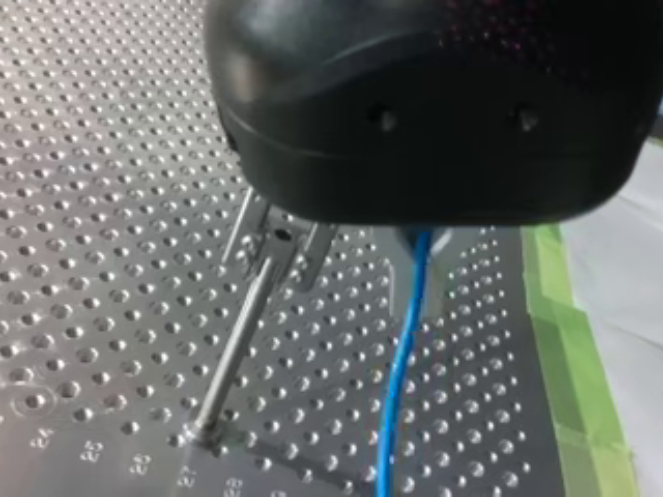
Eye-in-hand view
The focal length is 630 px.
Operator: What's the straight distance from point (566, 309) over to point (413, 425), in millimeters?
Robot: 190
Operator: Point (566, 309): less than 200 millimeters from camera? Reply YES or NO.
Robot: NO
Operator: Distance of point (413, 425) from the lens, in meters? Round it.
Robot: 0.33
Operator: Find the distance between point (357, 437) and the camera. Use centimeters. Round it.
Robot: 31
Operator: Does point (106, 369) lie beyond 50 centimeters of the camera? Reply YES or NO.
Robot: NO
